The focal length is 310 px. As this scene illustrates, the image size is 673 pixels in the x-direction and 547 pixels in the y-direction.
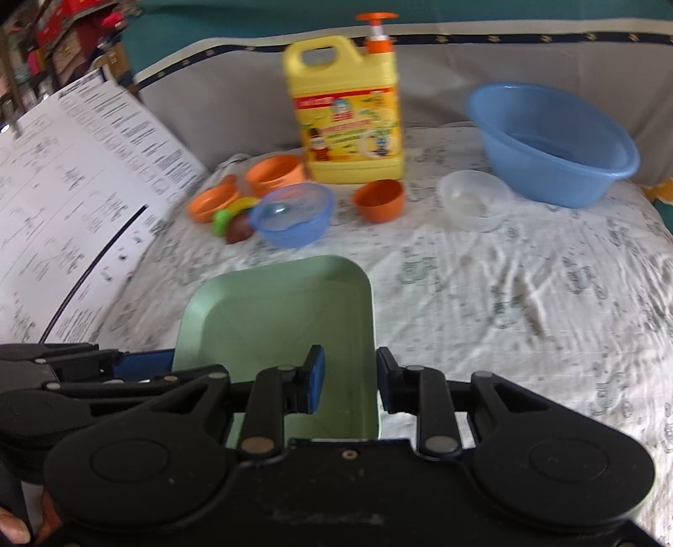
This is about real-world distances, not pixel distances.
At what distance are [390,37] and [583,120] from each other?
0.368 m

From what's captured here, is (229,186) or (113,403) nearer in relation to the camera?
(113,403)

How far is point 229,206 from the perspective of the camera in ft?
1.461

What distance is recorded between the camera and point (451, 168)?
45.2cm

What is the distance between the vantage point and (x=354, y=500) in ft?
0.141

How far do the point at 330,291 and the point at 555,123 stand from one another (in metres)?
0.524

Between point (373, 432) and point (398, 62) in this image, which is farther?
point (398, 62)

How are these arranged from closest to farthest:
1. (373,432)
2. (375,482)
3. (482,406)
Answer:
(375,482)
(482,406)
(373,432)

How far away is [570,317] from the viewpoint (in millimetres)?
250

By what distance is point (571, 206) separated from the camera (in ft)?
1.119

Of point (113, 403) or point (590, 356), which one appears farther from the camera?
point (590, 356)

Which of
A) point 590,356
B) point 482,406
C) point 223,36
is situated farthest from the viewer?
point 223,36

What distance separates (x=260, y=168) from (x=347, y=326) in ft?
1.374

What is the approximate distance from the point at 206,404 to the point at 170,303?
0.351 meters

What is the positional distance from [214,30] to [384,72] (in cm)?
42.3

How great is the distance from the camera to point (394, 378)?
4.07 inches

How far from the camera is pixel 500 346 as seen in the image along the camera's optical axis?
25.1cm

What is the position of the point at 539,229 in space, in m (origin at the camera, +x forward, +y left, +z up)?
(0.335, -0.238, 0.060)

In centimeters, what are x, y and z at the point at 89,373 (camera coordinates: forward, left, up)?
(13.5, 15.7, -5.8)

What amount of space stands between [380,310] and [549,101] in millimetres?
474

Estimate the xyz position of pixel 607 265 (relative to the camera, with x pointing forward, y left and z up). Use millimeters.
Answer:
(277, -307, 15)

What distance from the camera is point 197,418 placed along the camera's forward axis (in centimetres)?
6.2

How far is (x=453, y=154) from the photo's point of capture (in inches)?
18.13
